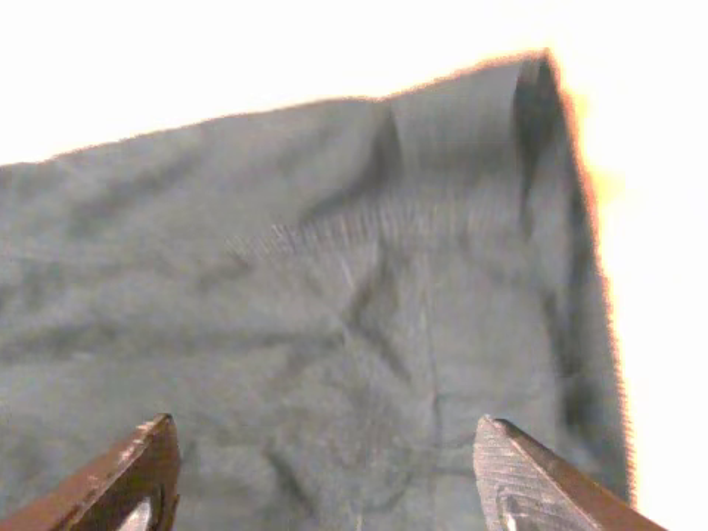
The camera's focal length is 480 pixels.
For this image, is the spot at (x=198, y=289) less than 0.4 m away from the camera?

yes

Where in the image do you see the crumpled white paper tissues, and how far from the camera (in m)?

crumpled white paper tissues not found

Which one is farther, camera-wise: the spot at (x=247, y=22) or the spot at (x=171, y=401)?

spot at (x=247, y=22)

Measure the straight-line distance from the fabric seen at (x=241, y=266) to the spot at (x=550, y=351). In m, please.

0.14

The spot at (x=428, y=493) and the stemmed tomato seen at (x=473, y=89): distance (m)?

no stemmed tomato in this image

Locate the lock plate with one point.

no lock plate in view

